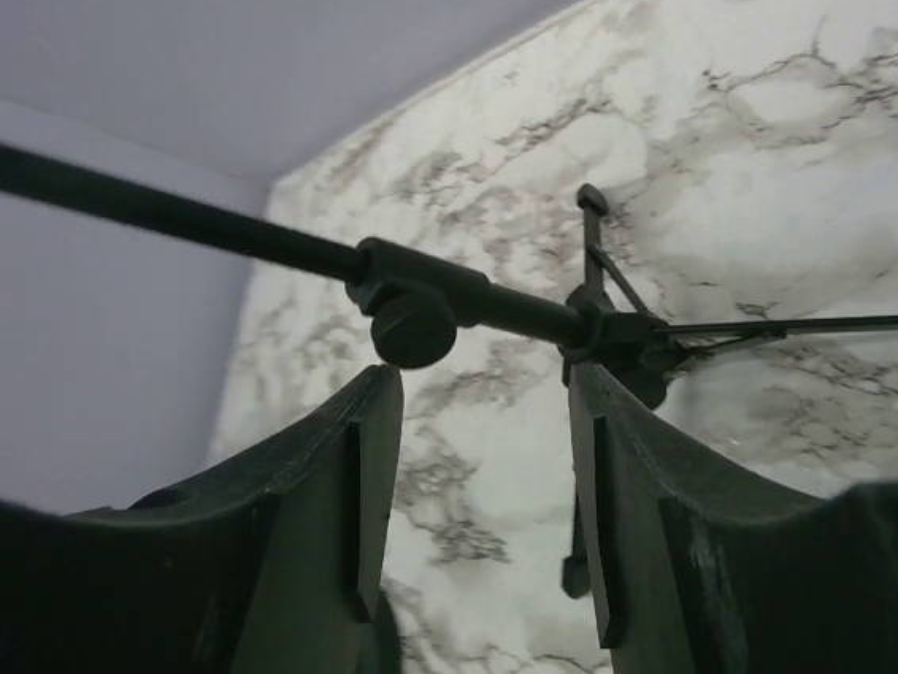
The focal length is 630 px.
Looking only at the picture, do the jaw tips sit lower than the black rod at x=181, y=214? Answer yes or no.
Yes
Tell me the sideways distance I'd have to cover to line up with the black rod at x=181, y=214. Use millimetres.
64 millimetres left
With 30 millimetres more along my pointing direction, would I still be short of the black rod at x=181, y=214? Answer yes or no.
No
